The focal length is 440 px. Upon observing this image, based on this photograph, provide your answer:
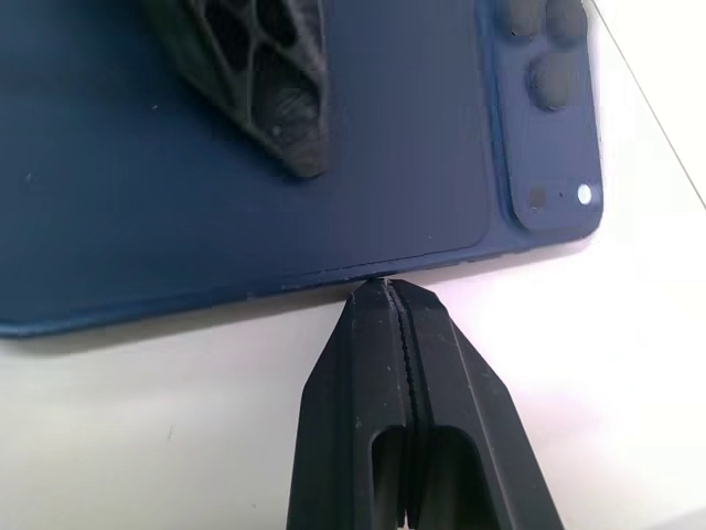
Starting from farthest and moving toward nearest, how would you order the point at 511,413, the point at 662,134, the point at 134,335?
the point at 662,134 > the point at 134,335 > the point at 511,413

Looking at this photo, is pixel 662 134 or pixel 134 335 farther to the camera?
pixel 662 134

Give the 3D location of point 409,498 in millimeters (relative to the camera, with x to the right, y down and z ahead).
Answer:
(9, 34, 62)

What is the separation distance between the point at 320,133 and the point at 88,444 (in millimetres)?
73

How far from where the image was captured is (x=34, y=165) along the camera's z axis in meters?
0.075

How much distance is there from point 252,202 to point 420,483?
0.190 feet

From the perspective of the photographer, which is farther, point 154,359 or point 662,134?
point 662,134

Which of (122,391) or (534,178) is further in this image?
(534,178)

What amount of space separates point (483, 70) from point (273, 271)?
0.076 m

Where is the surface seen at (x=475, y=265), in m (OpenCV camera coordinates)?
(0.035, 0.000, 0.120)

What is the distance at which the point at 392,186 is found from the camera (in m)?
0.097

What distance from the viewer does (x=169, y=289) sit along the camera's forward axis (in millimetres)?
82

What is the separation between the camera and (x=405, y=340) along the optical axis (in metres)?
0.071

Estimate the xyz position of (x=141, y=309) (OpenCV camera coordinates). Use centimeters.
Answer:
(-3.9, 0.8, 8.1)

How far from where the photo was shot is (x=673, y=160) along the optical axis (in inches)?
6.66

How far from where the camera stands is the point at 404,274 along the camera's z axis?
104 mm

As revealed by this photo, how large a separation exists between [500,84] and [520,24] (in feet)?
0.050

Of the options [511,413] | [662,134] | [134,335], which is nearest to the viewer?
[511,413]

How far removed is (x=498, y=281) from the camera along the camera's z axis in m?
0.121

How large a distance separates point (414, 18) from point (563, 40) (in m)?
0.043

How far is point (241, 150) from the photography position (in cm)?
8.7

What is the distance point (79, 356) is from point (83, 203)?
0.096 ft

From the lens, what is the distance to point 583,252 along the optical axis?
13.7 cm
